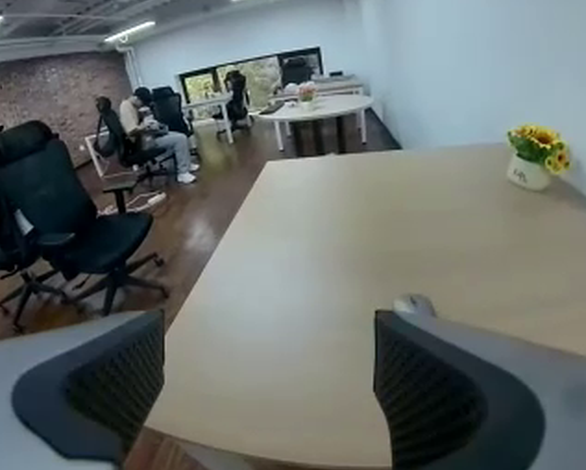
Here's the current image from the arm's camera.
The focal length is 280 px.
Work out how far pixel (222,245) is from the camera's viewpoint. Use centimeters. Answer in a sentence.
=> Its depth is about 70 centimetres.
Work out how far pixel (289,150) is from the camera's viewpoint. Use centimeters. Answer in a sentence.
=> Its depth is about 365 centimetres.
Work out how far pixel (518,250) is from the camera's viewpoint. Use centimeters. Answer in a sentence.
=> Its depth is about 51 centimetres.
Work out how far pixel (392,417) is from the camera's viewpoint. Use centimeters. Answer in a sentence.
=> Its depth is about 9 centimetres.
Work out how far pixel (113,167) is from the camera's viewpoint. Use centimeters. Answer in a sentence.
=> Its depth is about 438 centimetres.
